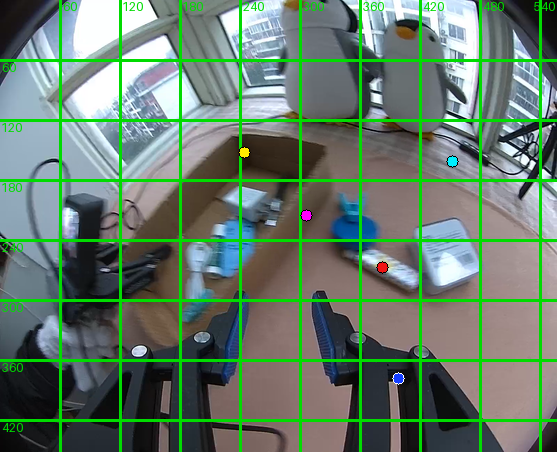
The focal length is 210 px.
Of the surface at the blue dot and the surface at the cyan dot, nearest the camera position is the surface at the blue dot.
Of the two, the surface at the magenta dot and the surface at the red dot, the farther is the surface at the magenta dot.
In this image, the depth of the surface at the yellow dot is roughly 0.32 m.
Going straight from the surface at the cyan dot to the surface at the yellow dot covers 0.34 m.
